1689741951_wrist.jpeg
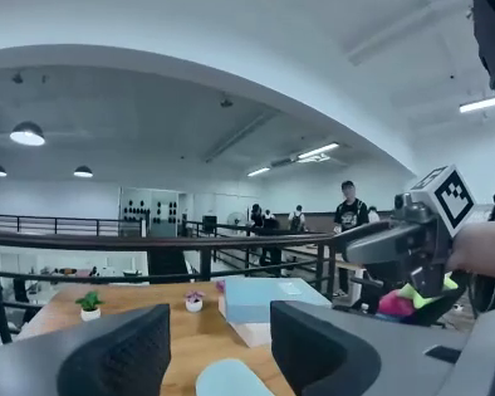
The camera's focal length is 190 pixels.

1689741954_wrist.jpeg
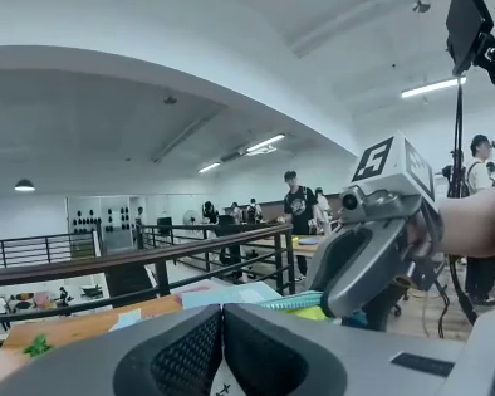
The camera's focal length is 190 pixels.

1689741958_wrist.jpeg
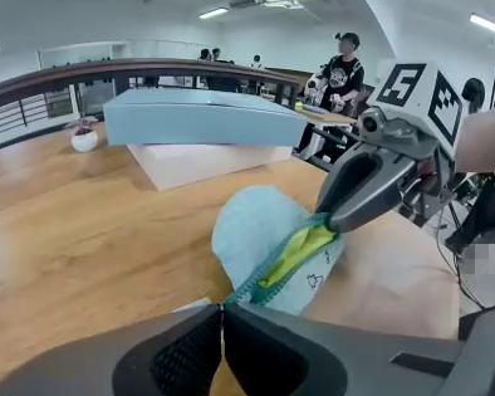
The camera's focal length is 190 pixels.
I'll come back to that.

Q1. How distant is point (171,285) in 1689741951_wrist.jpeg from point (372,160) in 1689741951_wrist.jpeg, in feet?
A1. It comes to 18.4 ft.

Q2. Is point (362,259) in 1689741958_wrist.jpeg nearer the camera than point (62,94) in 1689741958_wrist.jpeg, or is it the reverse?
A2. Closer: point (362,259) in 1689741958_wrist.jpeg

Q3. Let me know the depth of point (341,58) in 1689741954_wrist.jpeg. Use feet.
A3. That's 8.6 ft.

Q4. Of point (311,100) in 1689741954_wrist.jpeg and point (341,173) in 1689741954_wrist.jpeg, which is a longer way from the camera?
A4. Farther: point (341,173) in 1689741954_wrist.jpeg

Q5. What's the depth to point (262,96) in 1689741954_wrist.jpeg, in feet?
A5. Estimated at 5.5 ft.

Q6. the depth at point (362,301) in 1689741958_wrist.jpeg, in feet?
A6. Around 0.6 ft.

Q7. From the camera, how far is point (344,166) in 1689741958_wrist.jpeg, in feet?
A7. Roughly 0.7 ft from the viewpoint.

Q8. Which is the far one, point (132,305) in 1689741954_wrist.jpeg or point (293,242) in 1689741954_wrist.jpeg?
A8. That's point (293,242) in 1689741954_wrist.jpeg.

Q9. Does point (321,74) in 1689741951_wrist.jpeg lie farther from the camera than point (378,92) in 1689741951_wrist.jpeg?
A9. No.

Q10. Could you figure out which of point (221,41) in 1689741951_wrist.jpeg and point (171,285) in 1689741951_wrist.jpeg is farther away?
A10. Point (221,41) in 1689741951_wrist.jpeg, I'd say.

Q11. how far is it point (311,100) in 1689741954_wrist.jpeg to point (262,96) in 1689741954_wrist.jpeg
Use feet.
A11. My estimate is 4.2 ft.

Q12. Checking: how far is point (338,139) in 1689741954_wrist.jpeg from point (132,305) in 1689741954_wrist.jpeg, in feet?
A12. I get 11.5 ft.

